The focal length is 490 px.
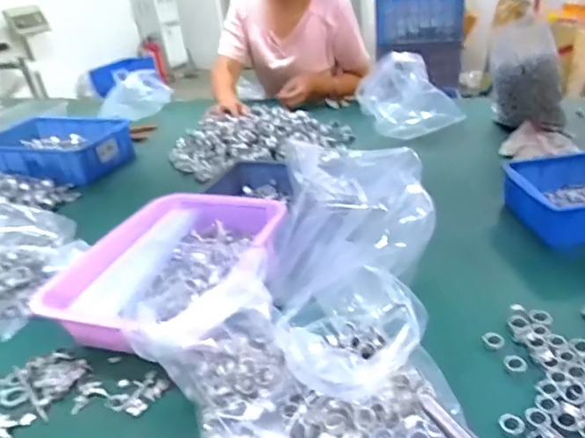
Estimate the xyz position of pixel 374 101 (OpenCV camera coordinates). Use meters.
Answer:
(0.190, -0.275, 1.138)

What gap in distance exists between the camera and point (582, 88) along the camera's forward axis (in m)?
1.980

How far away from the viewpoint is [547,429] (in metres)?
0.432

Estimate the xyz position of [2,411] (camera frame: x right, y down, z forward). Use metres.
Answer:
(-0.301, 0.200, 0.536)

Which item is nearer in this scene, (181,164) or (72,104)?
(181,164)

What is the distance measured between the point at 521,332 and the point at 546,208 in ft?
0.744

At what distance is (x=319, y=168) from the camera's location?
0.571m

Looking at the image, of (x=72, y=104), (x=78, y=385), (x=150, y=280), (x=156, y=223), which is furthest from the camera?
(x=72, y=104)

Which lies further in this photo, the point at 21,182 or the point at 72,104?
the point at 72,104

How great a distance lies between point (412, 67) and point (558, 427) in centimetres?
79.8

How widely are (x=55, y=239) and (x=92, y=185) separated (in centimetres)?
28.1

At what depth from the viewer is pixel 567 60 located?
2.014 m

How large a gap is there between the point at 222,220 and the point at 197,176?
1.031 feet

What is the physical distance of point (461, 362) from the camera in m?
0.521

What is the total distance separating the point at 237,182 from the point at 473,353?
0.520 m

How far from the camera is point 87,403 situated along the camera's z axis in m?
0.539

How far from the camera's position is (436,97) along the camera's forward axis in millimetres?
1064

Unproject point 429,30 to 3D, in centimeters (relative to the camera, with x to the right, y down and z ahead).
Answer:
(73.0, -100.8, 258.4)

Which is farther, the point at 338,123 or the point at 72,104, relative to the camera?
the point at 72,104

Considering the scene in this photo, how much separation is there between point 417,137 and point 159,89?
777 mm

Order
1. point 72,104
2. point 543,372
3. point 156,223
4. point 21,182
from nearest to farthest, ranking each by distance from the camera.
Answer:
point 543,372 < point 156,223 < point 21,182 < point 72,104

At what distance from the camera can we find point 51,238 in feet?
2.704

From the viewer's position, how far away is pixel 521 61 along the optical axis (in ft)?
3.186
